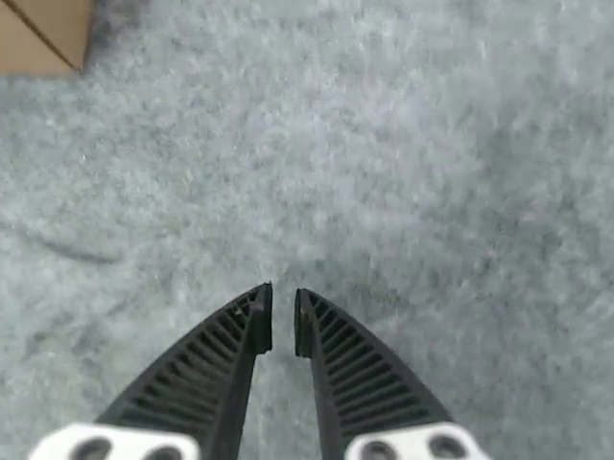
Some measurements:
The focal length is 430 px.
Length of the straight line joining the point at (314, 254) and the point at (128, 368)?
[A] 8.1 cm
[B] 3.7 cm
A
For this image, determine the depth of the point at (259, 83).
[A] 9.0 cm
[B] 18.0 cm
B
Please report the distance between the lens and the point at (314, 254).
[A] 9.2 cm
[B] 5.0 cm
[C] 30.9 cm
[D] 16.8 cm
D
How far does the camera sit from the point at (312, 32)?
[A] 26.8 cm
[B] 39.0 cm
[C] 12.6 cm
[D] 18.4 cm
D
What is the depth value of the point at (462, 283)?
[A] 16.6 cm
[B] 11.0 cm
A
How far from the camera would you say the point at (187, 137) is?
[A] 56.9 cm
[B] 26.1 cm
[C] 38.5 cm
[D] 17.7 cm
D
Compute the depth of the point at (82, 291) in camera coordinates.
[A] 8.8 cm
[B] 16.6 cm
B
